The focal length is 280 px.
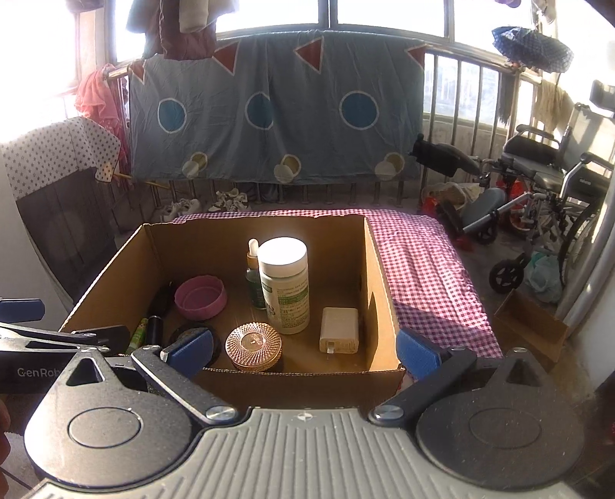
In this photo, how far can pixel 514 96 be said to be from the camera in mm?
1087

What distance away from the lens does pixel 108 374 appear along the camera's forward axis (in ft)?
0.203

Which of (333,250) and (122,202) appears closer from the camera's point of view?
(333,250)

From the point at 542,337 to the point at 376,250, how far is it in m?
0.932

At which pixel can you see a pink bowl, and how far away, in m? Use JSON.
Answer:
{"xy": [200, 298], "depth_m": 0.362}

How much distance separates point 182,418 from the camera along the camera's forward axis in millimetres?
51

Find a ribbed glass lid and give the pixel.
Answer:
(253, 342)

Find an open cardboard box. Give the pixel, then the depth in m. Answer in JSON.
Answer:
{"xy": [379, 284], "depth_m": 0.242}

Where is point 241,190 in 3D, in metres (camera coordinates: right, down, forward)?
(-0.366, -0.409, 1.587)

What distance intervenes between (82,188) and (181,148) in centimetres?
65.5

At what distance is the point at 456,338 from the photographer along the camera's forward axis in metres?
0.300

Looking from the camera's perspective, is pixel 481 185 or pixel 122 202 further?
pixel 122 202

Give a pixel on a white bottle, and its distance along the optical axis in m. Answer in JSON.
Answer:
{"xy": [286, 284], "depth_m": 0.275}

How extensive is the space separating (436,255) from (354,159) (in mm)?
1125

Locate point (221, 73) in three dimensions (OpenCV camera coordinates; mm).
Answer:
(-424, -952, 1187)

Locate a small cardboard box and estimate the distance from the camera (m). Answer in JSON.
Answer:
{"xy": [531, 326], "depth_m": 0.768}

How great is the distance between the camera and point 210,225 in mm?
336

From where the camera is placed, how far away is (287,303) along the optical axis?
290 mm

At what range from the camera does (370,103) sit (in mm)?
1243

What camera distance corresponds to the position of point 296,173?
1491mm

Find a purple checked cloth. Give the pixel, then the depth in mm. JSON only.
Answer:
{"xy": [423, 261], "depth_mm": 418}

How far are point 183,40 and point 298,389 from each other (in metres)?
1.171
